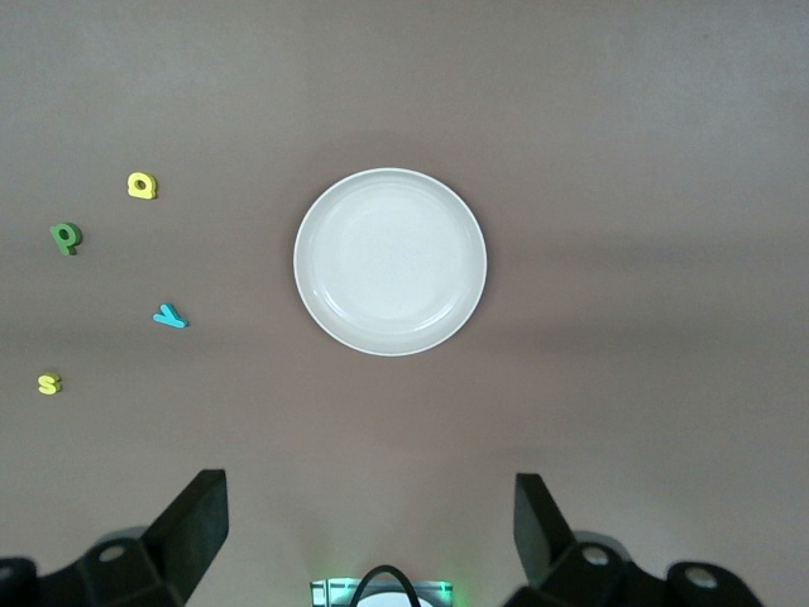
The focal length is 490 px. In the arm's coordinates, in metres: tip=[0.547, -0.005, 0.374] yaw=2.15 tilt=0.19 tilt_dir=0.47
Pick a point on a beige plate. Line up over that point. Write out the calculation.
Beige plate: pixel (391, 259)
Going straight down, the gripper lands at: (400, 257)
Error right in the image ≈ -0.010 m
Error up in the image ≈ -0.003 m
Image right, in the arm's axes = (cos(yaw), sin(yaw)) = (cos(2.15), sin(2.15)) = (-0.547, 0.837)
Image up, in the arm's axes = (-sin(yaw), cos(yaw)) = (-0.837, -0.547)
Move = error right * image right + error up * image up = -0.010 * (-0.547, 0.837) + (-0.003) * (-0.837, -0.547) = (0.008, -0.007) m
Goal = tip + move = (0.547, -0.005) + (0.008, -0.007) = (0.555, -0.012) m
Distance to move = sqrt(0.008^2 + (-0.007)^2) = 0.011 m
Lined up already (within 0.02 m)? 0.011 < 0.02, so yes
